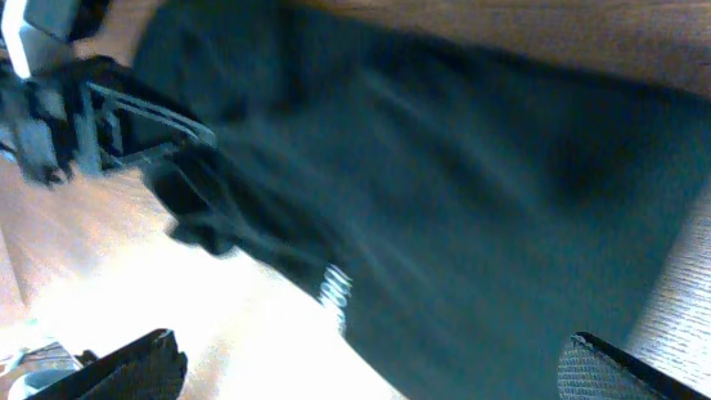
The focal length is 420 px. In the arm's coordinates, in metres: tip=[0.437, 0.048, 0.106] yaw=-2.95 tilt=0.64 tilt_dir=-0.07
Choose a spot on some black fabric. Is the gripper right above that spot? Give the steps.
Black fabric: at (469, 172)
Where the gripper would land: (518, 225)
Error right in the image ≈ -0.024 m
Error up in the image ≈ 0.020 m
Image right, in the arm's axes = (cos(yaw), sin(yaw)) = (cos(-2.95), sin(-2.95)) = (-0.982, -0.190)
Image up, in the arm's axes = (-sin(yaw), cos(yaw)) = (0.190, -0.982)
Move = error right × image right + error up × image up = -0.024 × (-0.982, -0.190) + 0.020 × (0.190, -0.982) = (0.027, -0.015) m
New position = tip + move = (0.437, 0.048) + (0.027, -0.015) = (0.464, 0.033) m
Length of the move = √(0.027² + (-0.015)²) = 0.031 m
Lined up (within 0.02 m)? 0.031 ≥ 0.02, so no
